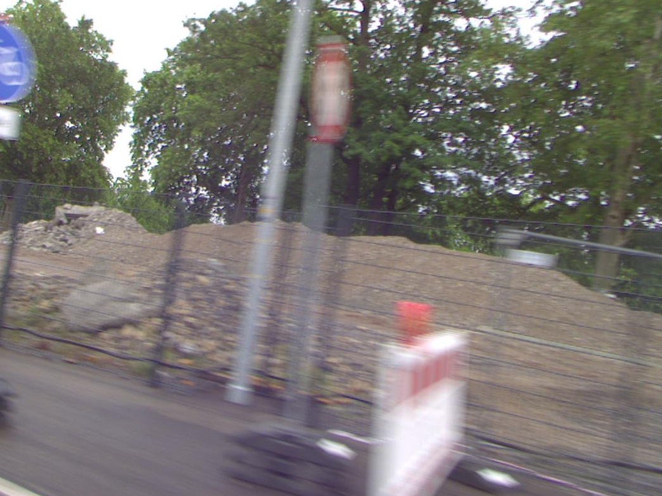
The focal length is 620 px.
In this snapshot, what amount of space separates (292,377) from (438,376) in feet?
10.00

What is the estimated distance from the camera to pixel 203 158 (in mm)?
44392

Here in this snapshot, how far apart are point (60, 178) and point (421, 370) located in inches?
2478

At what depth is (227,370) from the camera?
8039 mm

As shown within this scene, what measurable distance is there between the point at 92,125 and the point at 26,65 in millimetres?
65173

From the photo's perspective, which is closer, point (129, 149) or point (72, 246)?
point (72, 246)

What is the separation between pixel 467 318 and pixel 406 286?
2618mm

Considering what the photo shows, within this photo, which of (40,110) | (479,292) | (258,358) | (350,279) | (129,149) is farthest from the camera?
(40,110)

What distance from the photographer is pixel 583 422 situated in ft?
28.5

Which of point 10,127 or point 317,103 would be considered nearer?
point 317,103

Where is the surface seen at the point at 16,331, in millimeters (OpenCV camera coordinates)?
(-3980, 1023, 7387)

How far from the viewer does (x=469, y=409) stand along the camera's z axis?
23.3 feet

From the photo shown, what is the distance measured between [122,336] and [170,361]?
1434 millimetres

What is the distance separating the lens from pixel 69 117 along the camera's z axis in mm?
62052

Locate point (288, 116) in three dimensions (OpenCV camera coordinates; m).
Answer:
(-0.46, -1.34, 6.61)

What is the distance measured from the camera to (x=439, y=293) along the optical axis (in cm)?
2139

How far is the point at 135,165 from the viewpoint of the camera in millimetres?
48252

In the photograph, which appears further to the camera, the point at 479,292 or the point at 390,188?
the point at 390,188

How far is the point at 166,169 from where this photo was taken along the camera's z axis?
43.3m

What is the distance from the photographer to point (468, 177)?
100ft

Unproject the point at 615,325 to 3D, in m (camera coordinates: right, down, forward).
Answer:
(8.60, 2.30, 20.72)

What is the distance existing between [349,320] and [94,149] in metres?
58.1

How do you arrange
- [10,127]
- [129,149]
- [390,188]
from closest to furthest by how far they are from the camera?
[10,127]
[390,188]
[129,149]
